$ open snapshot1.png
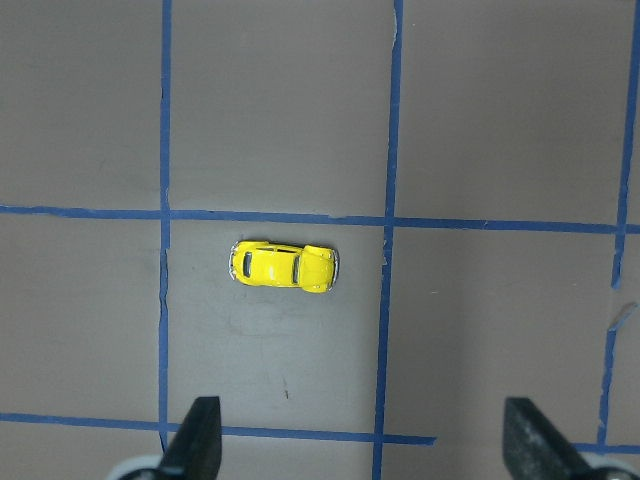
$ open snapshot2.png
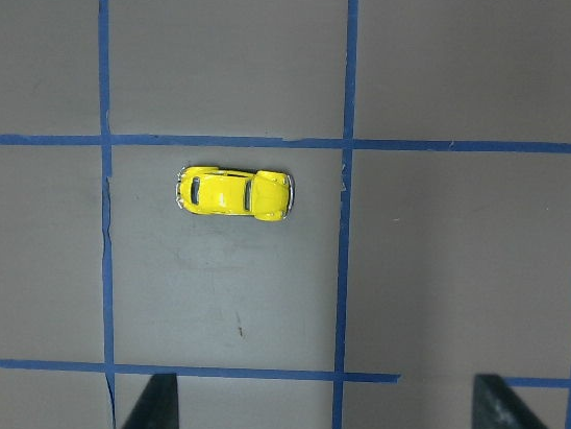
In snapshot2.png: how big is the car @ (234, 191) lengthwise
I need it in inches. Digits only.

4.5

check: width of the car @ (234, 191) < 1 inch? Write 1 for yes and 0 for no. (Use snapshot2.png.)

0

